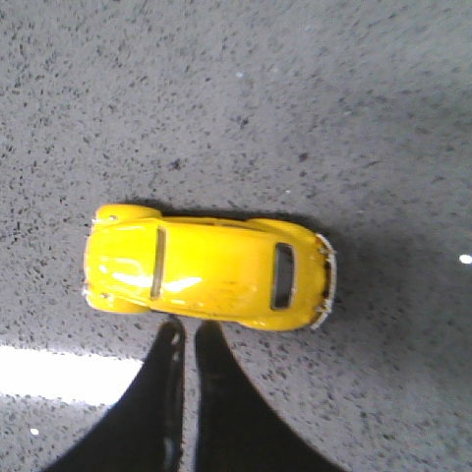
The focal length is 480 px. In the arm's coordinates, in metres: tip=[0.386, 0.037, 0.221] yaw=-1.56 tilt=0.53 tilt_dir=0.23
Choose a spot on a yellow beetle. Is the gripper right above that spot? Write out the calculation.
Yellow beetle: at (262, 274)
Spot straight below the gripper: (214, 329)
Error right in the image: about 0.022 m
Error up in the image: about 0.023 m
Image right, in the arm's axes = (cos(yaw), sin(yaw)) = (cos(-1.56), sin(-1.56)) = (0.011, -1.000)
Image up, in the arm's axes = (-sin(yaw), cos(yaw)) = (1.000, 0.011)
Move = error right * image right + error up * image up = 0.022 * (0.011, -1.000) + 0.023 * (1.000, 0.011) = (0.023, -0.022) m
Target = tip + move = (0.386, 0.037) + (0.023, -0.022) = (0.409, 0.015) m
Length of the move = sqrt(0.023^2 + (-0.022)^2) = 0.032 m
Lined up (within 0.02 m)? 0.032 >= 0.02, so no
